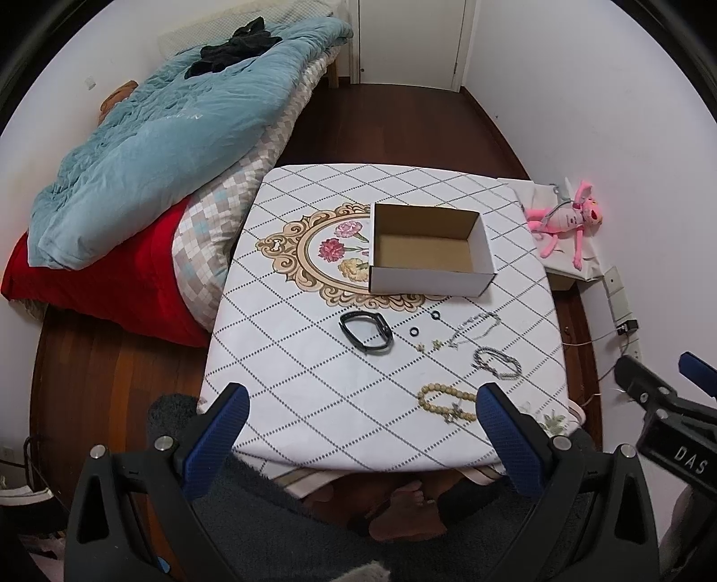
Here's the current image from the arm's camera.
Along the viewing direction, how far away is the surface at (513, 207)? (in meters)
0.501m

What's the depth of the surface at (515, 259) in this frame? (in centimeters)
44.2cm

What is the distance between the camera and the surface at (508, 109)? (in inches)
44.7in

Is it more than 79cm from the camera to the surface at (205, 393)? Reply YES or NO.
NO

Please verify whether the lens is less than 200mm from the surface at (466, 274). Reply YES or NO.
NO

